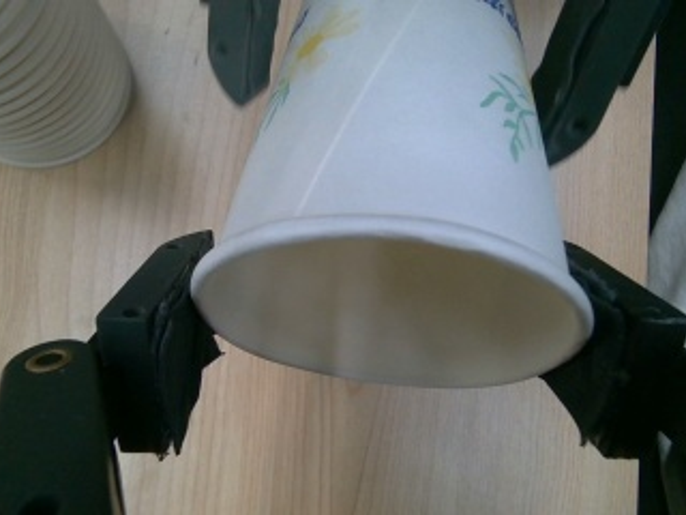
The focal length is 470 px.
Is the spot at pixel (571,69) at a shallower depth than the spot at pixel (221,157)? Answer yes or no.
Answer:
yes
How far off is the spot at pixel (202,488) from whoever took this picture, in inches? A rough figure will do. Tell me briefly.
Answer:
7 inches from the camera.
depth from camera for the spot at pixel (292,490)
Report lengths in inches. A rough figure will do. Tell me briefly.
Answer:
Roughly 7 inches from the viewpoint.
Work out how far the spot at pixel (316,110) is from the camera's viewpoint. Report lengths in inches. A rough figure will do. Tell me briefly.
Answer:
3 inches, roughly.
